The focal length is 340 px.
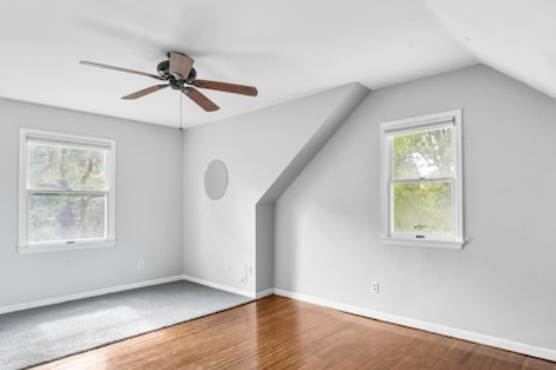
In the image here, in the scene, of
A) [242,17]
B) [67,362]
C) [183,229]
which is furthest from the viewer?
[183,229]

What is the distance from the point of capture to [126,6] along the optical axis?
233 centimetres

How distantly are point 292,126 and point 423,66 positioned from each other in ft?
5.35

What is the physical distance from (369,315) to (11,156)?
4.53 metres

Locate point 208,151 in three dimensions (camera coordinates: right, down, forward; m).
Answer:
(-1.01, -0.50, 5.35)

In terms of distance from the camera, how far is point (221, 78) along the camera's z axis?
356cm

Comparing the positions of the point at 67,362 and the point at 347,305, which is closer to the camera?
the point at 67,362

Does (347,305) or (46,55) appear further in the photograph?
(347,305)

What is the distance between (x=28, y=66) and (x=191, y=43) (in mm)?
1656

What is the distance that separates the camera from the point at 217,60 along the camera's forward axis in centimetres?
310

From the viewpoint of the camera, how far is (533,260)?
8.53ft

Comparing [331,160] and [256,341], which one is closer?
[256,341]

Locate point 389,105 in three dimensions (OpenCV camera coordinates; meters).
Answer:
(1.23, -0.86, 3.60)

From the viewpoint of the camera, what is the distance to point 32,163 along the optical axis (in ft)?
15.0

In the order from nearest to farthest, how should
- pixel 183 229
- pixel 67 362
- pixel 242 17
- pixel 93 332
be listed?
pixel 242 17 → pixel 67 362 → pixel 93 332 → pixel 183 229

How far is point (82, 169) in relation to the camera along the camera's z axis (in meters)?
4.93

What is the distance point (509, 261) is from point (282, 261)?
2737 mm

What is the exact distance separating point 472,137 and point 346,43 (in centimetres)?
147

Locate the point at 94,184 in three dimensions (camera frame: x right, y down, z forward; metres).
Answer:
(-2.46, 0.00, 5.02)

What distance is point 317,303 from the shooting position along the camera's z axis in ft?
13.7

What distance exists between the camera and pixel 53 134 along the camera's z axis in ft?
15.3

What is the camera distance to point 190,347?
10.3ft

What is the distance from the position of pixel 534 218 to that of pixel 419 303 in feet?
4.40
